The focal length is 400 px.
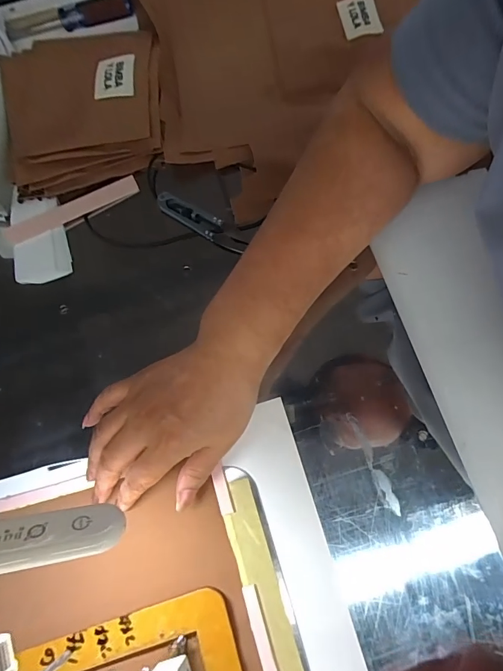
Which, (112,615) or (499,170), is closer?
(499,170)

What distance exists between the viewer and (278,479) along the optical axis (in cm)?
32.7

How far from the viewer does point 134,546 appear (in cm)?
33.3

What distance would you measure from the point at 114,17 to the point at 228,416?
0.50 metres

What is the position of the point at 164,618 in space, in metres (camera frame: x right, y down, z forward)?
(-0.063, 0.209, 0.305)

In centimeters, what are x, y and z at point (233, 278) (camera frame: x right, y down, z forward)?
(-1.3, -4.3, 29.7)

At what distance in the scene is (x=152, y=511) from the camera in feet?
1.12

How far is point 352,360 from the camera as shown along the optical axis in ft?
2.44

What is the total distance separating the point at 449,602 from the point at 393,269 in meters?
0.28

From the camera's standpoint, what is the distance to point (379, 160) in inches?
10.39

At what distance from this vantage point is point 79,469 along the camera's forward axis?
34.3cm

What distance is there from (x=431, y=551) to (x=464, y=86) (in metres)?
0.32

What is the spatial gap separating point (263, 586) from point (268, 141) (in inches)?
15.47

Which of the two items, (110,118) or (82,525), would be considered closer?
(82,525)

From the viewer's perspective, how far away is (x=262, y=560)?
314 mm

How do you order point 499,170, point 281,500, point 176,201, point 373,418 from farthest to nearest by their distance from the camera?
point 373,418 → point 176,201 → point 281,500 → point 499,170

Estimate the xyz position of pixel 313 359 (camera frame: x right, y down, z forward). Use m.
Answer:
(0.118, 0.045, 0.751)

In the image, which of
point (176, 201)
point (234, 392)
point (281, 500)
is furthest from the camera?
point (176, 201)

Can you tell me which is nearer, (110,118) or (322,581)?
(322,581)

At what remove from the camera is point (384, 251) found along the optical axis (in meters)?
0.38

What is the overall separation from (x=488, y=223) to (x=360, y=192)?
0.275 ft

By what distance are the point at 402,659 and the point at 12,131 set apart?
0.58m

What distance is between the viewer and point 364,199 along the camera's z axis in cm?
27.3
